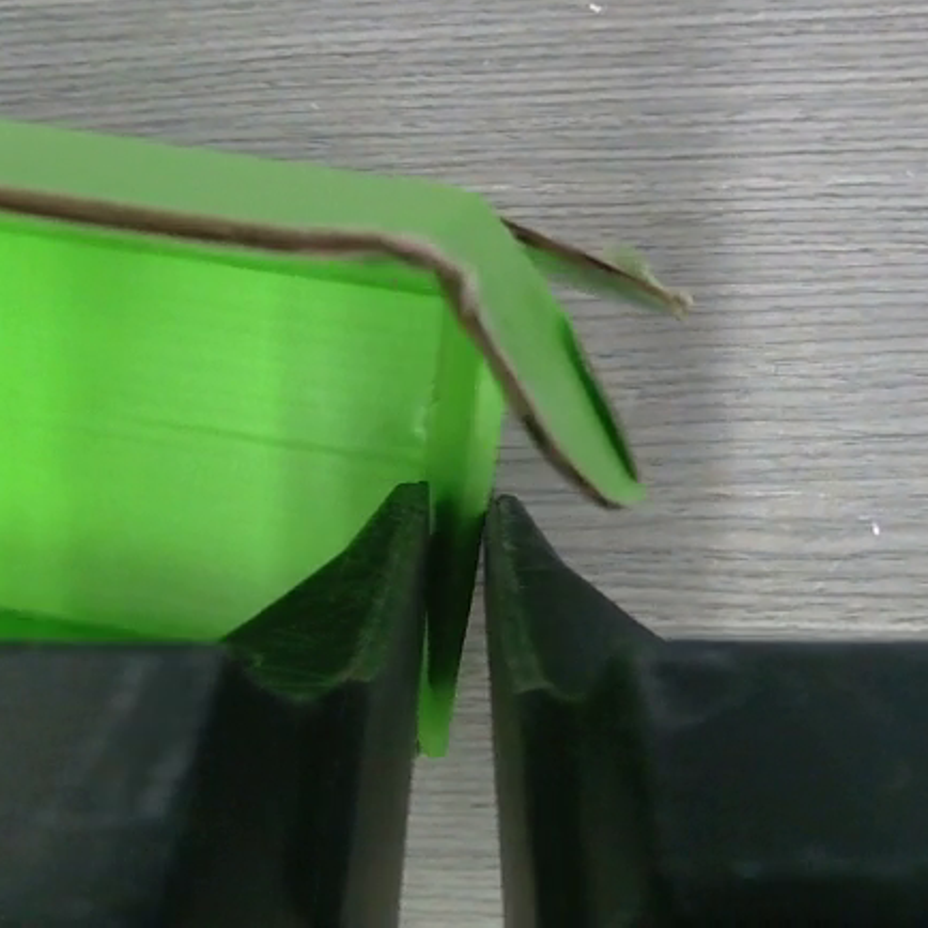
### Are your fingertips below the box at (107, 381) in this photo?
Yes.

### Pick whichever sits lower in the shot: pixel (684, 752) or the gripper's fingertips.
Pixel (684, 752).

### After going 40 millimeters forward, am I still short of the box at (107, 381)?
No.

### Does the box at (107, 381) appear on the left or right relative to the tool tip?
Left.

